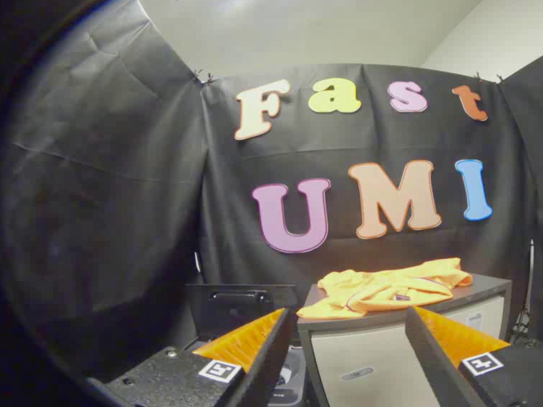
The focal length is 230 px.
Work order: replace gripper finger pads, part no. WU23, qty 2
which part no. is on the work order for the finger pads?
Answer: Part no. WU23
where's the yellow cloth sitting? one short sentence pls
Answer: The yellow cloth is on top of the cabinet.
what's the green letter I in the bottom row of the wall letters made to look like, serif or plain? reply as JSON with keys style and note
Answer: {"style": "serif", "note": "the I is blue, not green"}
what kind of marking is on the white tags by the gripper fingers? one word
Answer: Fiducial
Pixel 500,174 — depth? In cm, please. Digits only.
Answer: 65.1
In this picture, how far from the camera is pixel 362,281? In cm, please. Digits only.
Answer: 42.3
Are the camera and the cabinet @ 380,378 separated by more than 10 cm? Reply YES or NO.
Answer: YES
